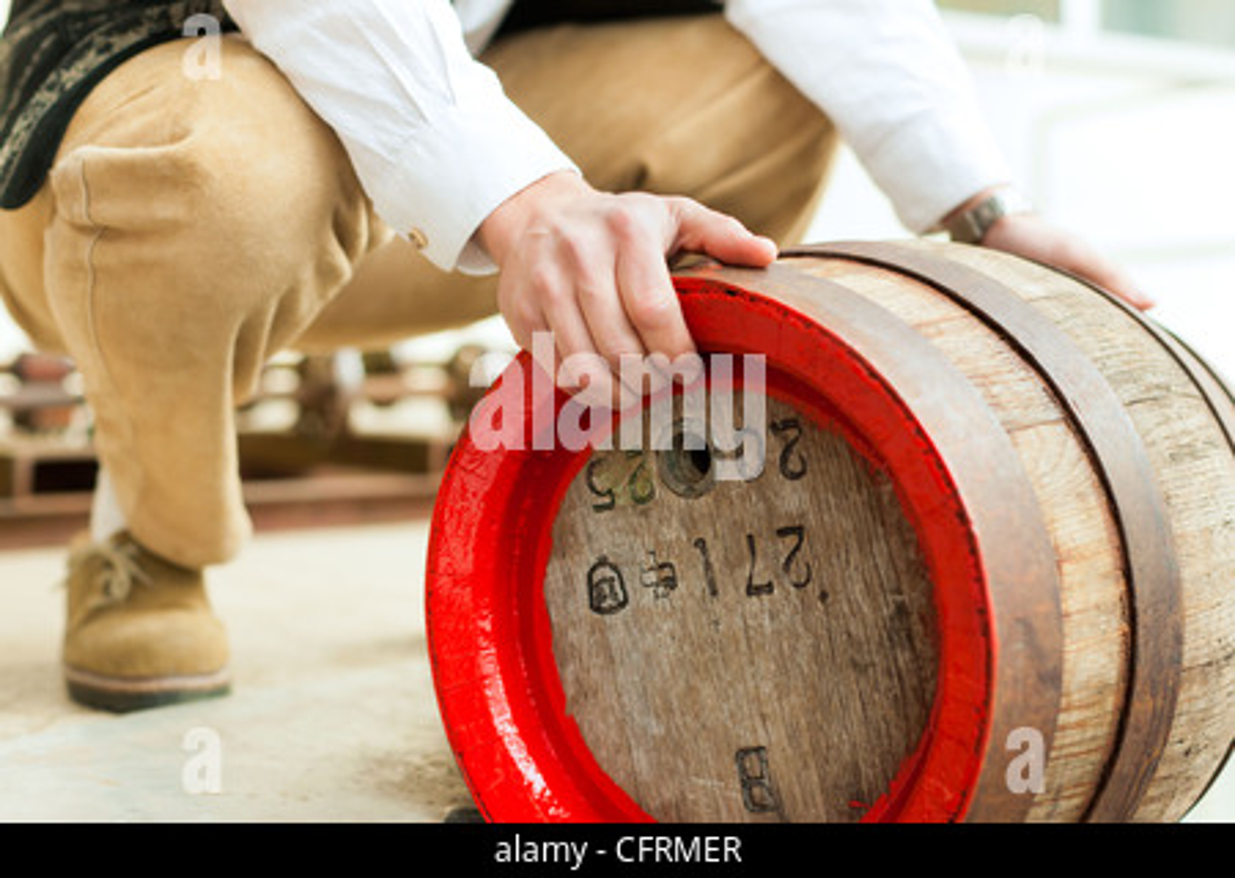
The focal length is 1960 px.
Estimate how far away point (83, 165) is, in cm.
122.4
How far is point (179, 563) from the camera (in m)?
1.49
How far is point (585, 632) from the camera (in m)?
1.06
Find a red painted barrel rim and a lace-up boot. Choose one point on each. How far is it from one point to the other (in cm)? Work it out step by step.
Red painted barrel rim: pixel (517, 558), depth ≈ 108.2 cm
Lace-up boot: pixel (138, 629), depth ≈ 145.1 cm
Gap across the image ≈ 30.9 cm
Depth gap = 145.1 - 108.2 = 36.9 cm
Straight-line distance = sqrt(gap across the image^2 + depth gap^2) = sqrt(30.9^2 + 36.9^2) = 48.1 cm
